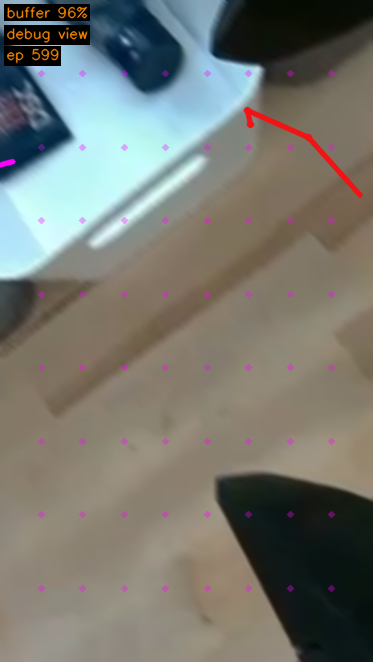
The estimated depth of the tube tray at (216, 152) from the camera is 25.0cm.
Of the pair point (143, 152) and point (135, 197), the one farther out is point (143, 152).
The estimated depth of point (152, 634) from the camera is 30.0cm.
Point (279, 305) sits 29.6cm from the camera.
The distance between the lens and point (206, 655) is 29.4cm.
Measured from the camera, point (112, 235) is 26.4cm away.
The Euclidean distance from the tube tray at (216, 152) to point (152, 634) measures 22.2cm.
